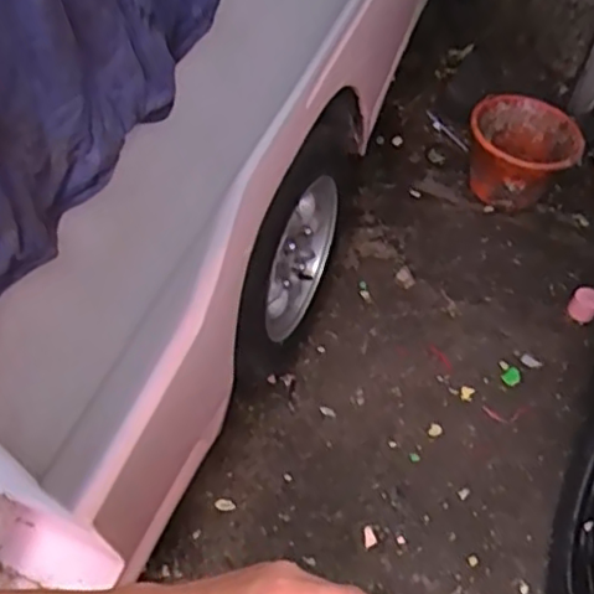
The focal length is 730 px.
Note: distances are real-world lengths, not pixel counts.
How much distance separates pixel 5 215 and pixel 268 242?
64.5 cm

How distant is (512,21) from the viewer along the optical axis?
1.932m

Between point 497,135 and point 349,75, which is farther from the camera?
point 497,135

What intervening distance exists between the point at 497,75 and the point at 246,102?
1405 mm

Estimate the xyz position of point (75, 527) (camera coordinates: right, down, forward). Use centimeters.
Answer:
(-24.5, 25.4, 81.5)

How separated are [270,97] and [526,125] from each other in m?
1.133

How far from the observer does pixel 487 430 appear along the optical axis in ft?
4.903

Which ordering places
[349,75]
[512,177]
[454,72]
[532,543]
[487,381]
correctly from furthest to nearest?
[454,72], [512,177], [487,381], [532,543], [349,75]

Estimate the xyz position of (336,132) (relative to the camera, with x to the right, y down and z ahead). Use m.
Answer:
(0.069, -0.287, 1.269)

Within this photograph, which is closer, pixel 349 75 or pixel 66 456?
pixel 66 456

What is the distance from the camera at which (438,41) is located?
2053 millimetres

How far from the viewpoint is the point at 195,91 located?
28.39 inches

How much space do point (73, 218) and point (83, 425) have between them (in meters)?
0.262

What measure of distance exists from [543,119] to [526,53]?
0.845 ft

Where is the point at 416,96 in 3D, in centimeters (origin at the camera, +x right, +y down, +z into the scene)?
(32.2, -54.5, 197.9)

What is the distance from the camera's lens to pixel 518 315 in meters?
1.663

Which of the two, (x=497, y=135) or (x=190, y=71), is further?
(x=497, y=135)

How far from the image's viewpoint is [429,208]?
1.830 meters

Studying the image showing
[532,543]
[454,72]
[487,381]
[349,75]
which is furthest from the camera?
[454,72]

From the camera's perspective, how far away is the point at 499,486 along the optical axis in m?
1.429

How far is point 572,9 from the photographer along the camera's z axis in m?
1.844

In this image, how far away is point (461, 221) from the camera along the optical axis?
179.7 centimetres

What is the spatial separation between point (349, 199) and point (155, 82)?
1273 mm
